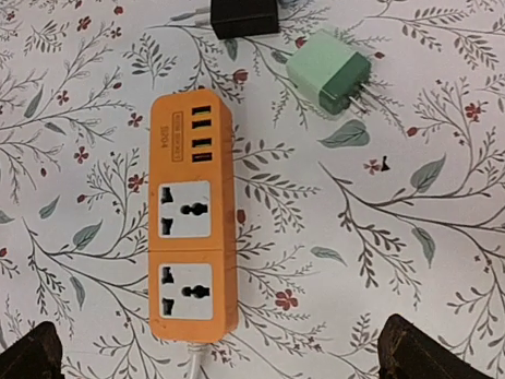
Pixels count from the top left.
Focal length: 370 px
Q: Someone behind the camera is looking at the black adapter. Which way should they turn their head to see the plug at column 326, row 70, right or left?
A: right
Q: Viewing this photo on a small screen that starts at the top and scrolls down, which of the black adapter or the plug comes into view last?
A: the plug
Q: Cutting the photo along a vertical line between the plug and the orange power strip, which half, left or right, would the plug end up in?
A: right
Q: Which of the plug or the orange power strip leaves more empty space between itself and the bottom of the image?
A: the plug
